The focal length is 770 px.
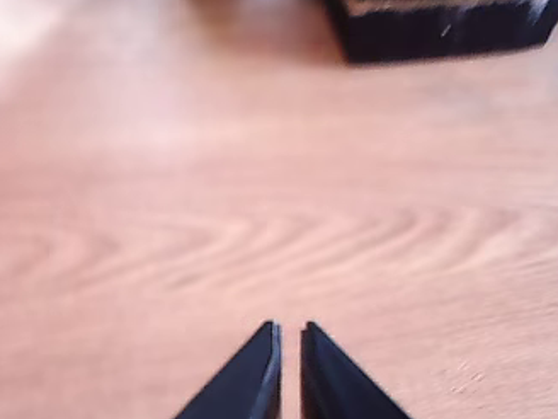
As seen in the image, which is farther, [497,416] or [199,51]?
[199,51]

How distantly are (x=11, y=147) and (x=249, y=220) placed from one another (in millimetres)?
121

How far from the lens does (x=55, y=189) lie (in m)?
0.351

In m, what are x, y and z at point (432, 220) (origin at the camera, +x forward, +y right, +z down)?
(0.346, 0.069, 0.005)

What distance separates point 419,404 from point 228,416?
20.8cm

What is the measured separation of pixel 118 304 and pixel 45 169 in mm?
84

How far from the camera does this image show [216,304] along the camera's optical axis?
1.036 feet

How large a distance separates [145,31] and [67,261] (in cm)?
15.7

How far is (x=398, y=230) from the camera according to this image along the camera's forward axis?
1.122 ft

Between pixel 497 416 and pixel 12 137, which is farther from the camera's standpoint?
pixel 12 137

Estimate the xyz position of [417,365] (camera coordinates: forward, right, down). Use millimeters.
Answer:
(301, 53, 60)

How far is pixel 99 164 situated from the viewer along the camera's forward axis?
362 millimetres

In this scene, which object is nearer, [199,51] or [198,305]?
[198,305]

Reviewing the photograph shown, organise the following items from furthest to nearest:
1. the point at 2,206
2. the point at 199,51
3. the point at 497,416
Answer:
the point at 199,51 > the point at 2,206 > the point at 497,416

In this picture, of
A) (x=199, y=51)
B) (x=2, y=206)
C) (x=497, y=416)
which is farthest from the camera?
(x=199, y=51)

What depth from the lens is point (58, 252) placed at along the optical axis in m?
0.329

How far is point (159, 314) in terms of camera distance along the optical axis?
312 mm

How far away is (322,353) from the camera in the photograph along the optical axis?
11.6 cm

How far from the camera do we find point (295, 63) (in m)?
0.412

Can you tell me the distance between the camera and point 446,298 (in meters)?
0.320

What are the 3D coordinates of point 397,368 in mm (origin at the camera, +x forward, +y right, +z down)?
(300, 45, 61)

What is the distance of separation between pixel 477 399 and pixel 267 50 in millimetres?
217

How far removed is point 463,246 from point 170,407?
14.2 cm
